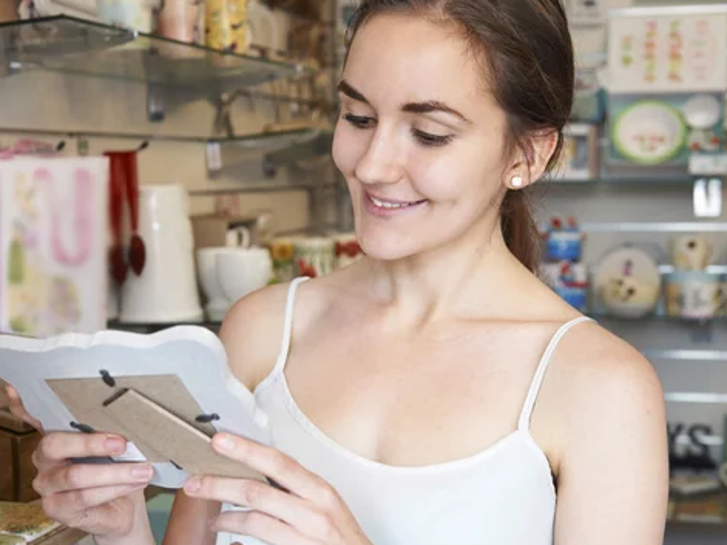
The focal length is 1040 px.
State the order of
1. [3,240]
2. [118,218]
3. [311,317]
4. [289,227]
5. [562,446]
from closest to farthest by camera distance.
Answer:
1. [562,446]
2. [311,317]
3. [3,240]
4. [118,218]
5. [289,227]

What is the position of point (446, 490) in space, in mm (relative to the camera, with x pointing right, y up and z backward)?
(93, -242, -1156)

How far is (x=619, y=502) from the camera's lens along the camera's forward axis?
1097mm

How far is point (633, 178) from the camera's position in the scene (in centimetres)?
347

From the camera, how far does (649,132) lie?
3.39 metres

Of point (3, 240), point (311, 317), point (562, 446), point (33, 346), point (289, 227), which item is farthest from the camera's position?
point (289, 227)

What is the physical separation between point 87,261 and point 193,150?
0.77 meters

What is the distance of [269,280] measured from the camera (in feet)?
7.58

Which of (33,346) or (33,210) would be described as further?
(33,210)

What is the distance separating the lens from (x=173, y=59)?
209 cm

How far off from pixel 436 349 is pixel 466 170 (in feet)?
0.79

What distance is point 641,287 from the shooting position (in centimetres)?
338

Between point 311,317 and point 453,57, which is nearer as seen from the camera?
point 453,57

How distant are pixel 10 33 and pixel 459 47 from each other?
790 millimetres

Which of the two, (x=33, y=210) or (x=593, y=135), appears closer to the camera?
(x=33, y=210)

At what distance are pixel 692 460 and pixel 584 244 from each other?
83 centimetres

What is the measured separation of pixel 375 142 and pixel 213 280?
114 cm

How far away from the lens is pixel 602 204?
3644 mm

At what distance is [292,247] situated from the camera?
2.57 m

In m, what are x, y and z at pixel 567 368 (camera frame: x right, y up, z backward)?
(0.23, -0.11, -1.16)

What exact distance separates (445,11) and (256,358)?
1.63ft

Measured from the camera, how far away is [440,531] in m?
1.17

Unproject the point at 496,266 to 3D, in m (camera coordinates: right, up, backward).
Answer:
(0.17, 0.01, -1.29)
